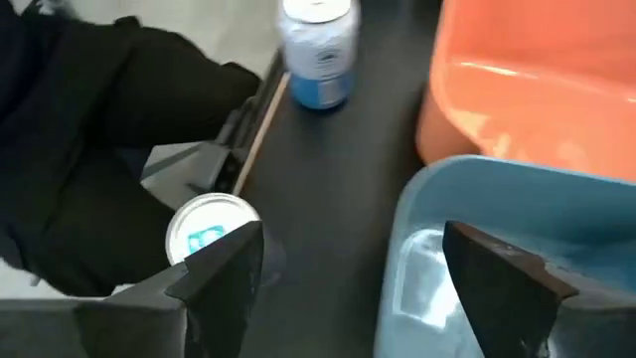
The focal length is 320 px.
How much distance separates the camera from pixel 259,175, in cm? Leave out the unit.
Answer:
33.7
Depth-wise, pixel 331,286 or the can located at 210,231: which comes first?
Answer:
can located at 210,231
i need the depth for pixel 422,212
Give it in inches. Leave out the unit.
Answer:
11.1
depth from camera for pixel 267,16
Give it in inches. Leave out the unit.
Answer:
55.0
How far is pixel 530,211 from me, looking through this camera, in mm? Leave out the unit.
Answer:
254
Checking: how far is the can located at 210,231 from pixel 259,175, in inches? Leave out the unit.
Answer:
6.4
